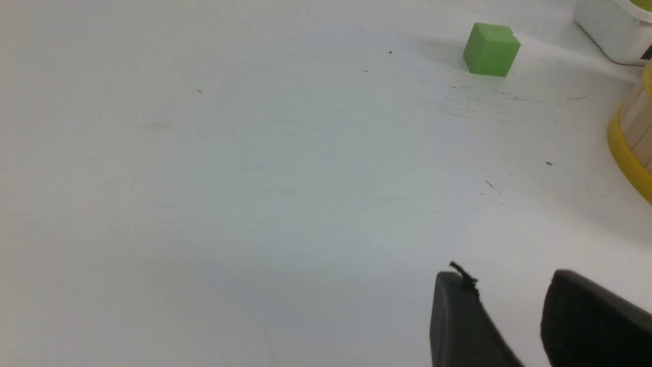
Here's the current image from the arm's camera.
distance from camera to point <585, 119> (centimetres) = 44.0
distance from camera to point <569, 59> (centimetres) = 53.4
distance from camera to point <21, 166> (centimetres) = 29.9
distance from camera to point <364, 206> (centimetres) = 31.4
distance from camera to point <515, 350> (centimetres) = 24.9
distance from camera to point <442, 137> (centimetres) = 38.5
